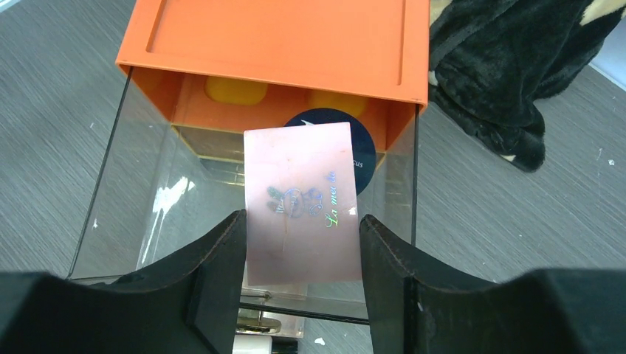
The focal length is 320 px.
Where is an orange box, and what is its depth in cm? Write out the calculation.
Pixel: (333, 54)
Edges: (132, 77), (426, 77)
Span in pixels = 426 - 132 = 294 px
Actual span ≈ 16.1 cm
Distance = focal length × actual span / span in pixels = 320 × 16.1 / 294 = 17.5 cm
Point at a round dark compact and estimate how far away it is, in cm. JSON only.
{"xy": [320, 116], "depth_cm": 20.3}
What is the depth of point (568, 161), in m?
0.397
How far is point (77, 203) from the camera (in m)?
0.357
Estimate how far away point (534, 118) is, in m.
0.380
